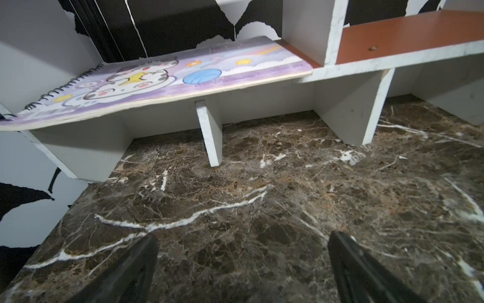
> What's the approach distance from the fingertips to the cartoon spiral notebook?
(a) 70.0 centimeters
(b) 23.3 centimeters
(c) 40.4 centimeters
(d) 13.4 centimeters
(d) 13.4 centimeters
> Could you tell me how far to the left or right the cartoon spiral notebook is from the fingers?
left: 1.2 centimeters
> How much up-down offset separates the cartoon spiral notebook from the TCP's approach line in the tool frame?
(a) up: 7.8 centimeters
(b) down: 7.8 centimeters
(a) up: 7.8 centimeters
